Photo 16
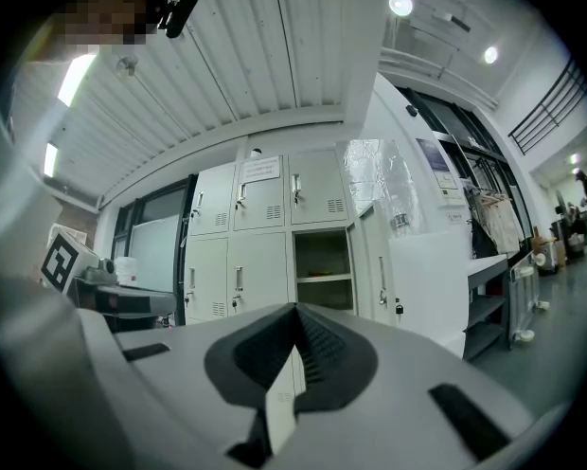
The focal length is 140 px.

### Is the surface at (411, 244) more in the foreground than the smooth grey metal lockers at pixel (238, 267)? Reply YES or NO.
YES

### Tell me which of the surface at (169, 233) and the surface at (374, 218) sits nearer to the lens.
The surface at (374, 218) is nearer.

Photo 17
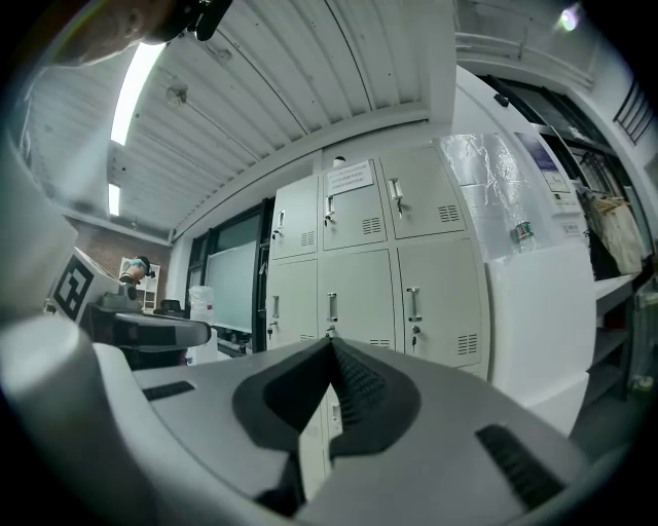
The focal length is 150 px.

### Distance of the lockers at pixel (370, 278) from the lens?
The depth is 54.8 cm.

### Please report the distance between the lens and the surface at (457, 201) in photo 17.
46.2 cm.

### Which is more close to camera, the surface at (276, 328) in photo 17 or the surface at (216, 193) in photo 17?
The surface at (276, 328) in photo 17, I think.

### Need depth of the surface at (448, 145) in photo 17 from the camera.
The depth is 55.6 cm.

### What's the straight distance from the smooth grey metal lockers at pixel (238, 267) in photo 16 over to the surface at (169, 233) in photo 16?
199.2 cm or so.

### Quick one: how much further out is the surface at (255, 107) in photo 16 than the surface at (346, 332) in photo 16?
Estimated 124.4 cm.

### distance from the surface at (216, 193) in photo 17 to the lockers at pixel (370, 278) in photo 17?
It comes to 299.9 cm.

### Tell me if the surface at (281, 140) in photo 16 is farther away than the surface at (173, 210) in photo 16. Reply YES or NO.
NO

